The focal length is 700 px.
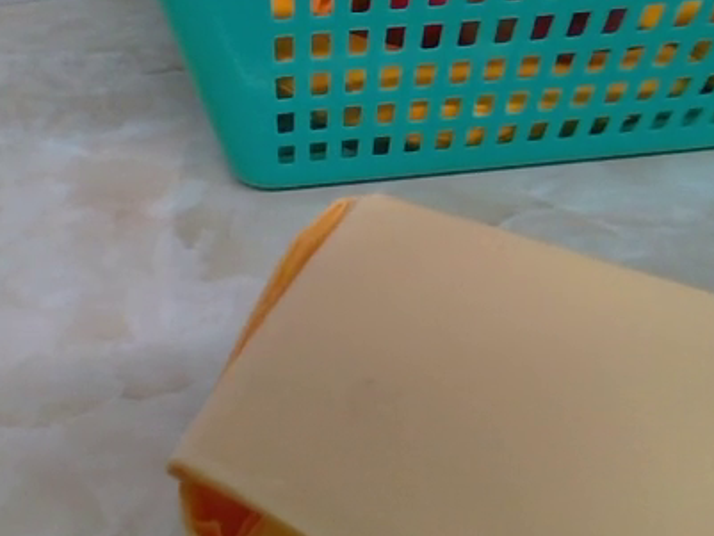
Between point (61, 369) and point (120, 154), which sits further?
point (120, 154)

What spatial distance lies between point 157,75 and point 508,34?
176mm

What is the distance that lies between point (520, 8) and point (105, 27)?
0.246 metres

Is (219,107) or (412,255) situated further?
(219,107)

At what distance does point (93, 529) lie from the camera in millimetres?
151

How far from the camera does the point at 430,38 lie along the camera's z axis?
21.2 centimetres

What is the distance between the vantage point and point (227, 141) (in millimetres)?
235

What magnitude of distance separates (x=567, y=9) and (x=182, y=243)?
134 mm

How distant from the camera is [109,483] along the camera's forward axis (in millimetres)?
160

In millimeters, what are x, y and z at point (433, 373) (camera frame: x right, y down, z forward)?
(6, 9, 59)

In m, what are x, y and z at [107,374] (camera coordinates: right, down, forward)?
(-0.069, 0.029, 0.186)

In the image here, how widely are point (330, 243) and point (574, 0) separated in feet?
0.550

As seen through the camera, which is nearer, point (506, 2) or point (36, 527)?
point (36, 527)

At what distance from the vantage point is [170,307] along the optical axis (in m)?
0.207

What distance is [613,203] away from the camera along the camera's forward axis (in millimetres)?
251

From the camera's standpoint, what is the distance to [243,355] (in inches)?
2.35

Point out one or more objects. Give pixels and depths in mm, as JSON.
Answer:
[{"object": "broad tan panel", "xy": [543, 454], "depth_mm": 56}]

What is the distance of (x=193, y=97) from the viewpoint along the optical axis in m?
0.308
